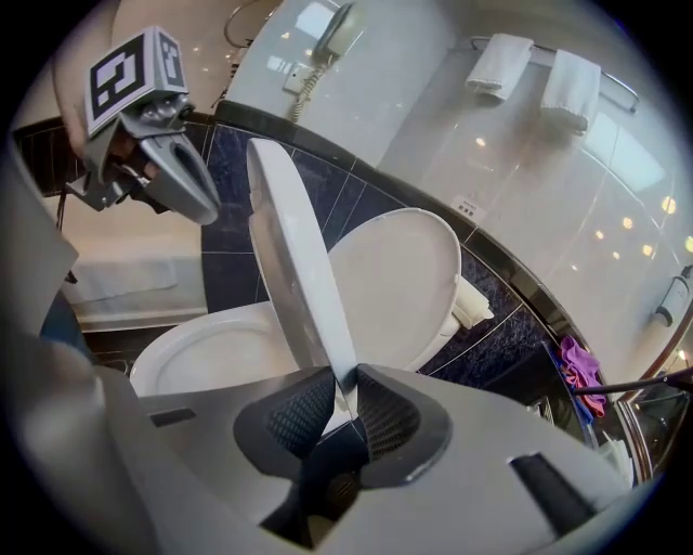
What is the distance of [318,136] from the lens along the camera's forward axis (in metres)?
0.41

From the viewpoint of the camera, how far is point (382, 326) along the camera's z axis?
1.153 ft

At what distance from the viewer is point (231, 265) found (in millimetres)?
561

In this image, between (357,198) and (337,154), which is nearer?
(337,154)

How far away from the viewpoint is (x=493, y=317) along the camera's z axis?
32.9cm

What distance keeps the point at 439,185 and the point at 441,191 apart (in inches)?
0.83

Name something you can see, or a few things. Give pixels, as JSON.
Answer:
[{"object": "white oval plastic toilet seat", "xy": [290, 255]}, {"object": "white ceramic bowl", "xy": [196, 362]}]

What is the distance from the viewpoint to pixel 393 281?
35.2cm

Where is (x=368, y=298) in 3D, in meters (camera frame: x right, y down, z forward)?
(0.050, 0.039, 0.384)

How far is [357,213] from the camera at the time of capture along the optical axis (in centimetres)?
69.3

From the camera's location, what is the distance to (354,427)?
62.2 cm

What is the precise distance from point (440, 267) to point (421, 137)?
1.713 feet

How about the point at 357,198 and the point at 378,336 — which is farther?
the point at 357,198

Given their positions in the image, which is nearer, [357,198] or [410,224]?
[410,224]

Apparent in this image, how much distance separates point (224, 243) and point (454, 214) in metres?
0.76

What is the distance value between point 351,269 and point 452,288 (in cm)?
24.0

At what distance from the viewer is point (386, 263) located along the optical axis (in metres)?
0.37

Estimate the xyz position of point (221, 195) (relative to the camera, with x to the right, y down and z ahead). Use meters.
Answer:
(-0.375, -0.258, 0.381)
